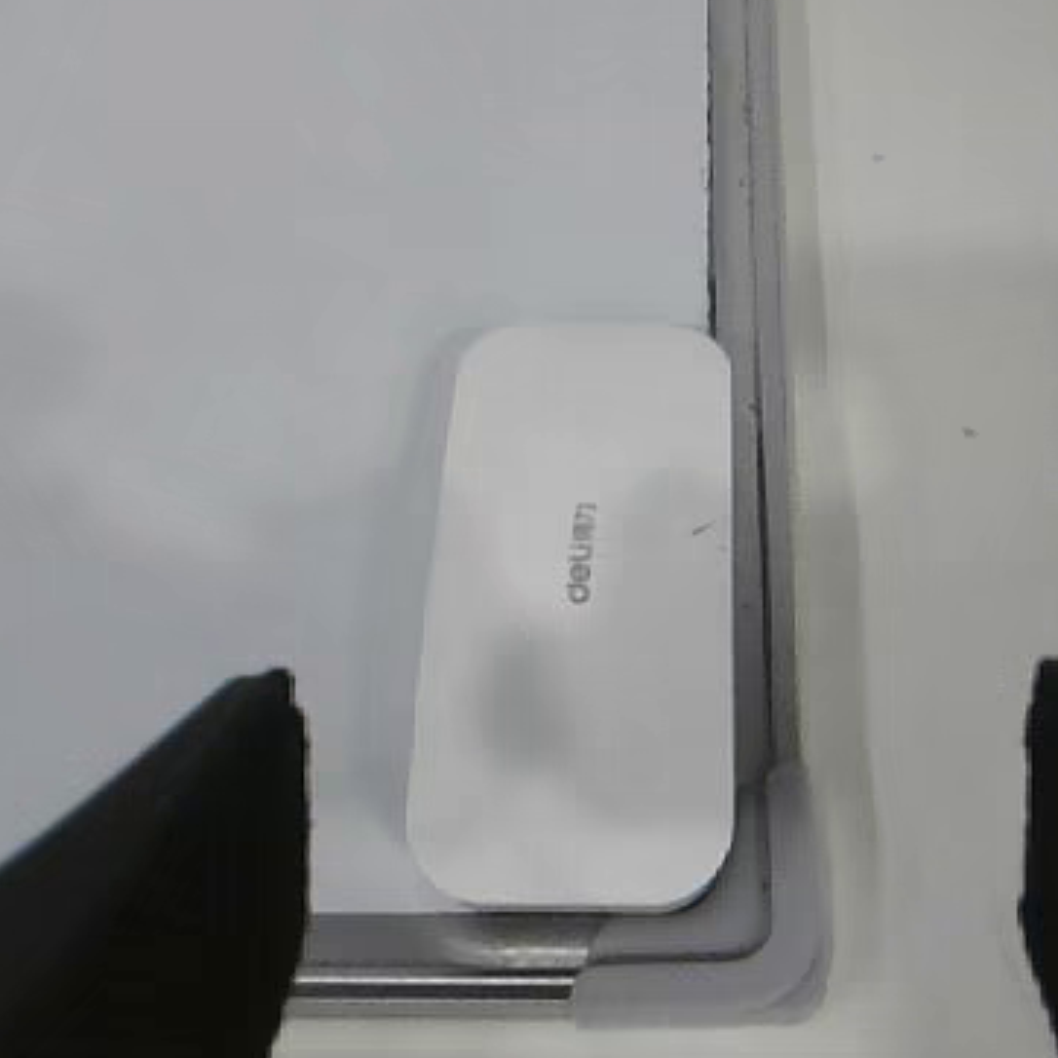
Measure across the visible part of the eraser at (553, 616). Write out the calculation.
True span: about 5.9 cm
Edge pixels: (424, 613), (728, 621)
Span in pixels = sqrt((728 - 424)^2 + (621 - 613)^2) = 304 px
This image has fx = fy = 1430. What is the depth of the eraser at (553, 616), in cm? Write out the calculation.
Depth = focal length * true span / span in pixels = 1430 * 5.9 / 304 = 27.8 cm
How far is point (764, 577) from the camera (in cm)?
31.7
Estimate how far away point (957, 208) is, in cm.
38.4
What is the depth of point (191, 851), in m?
0.09
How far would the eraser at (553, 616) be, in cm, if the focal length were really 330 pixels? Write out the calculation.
Depth = focal length * true span / span in pixels = 330 * 5.9 / 304 = 6.4 cm
